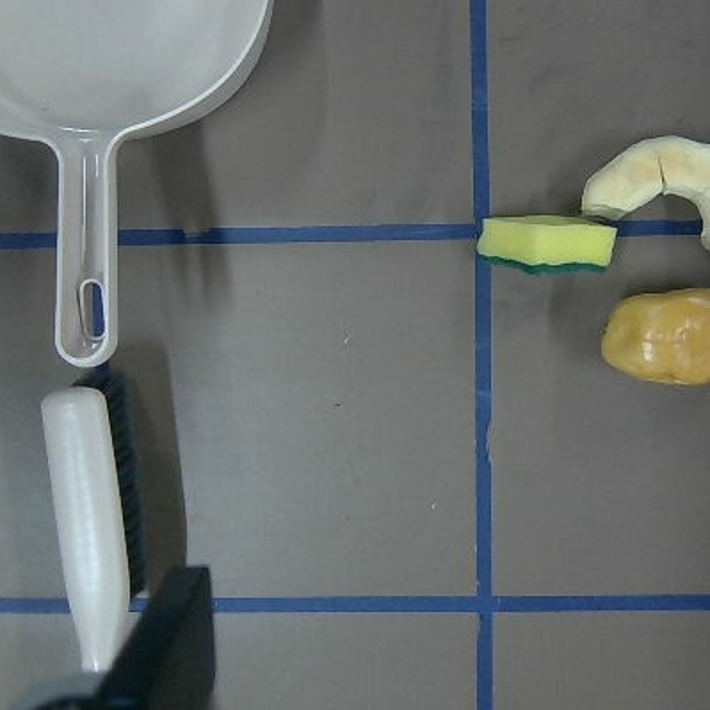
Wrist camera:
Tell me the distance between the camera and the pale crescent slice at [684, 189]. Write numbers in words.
Fifty centimetres

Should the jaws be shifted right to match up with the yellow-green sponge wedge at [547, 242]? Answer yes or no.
Yes

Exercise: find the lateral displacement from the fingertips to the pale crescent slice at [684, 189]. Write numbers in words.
Right sixteen centimetres

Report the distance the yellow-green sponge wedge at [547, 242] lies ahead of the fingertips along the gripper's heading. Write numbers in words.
Thirty-two centimetres

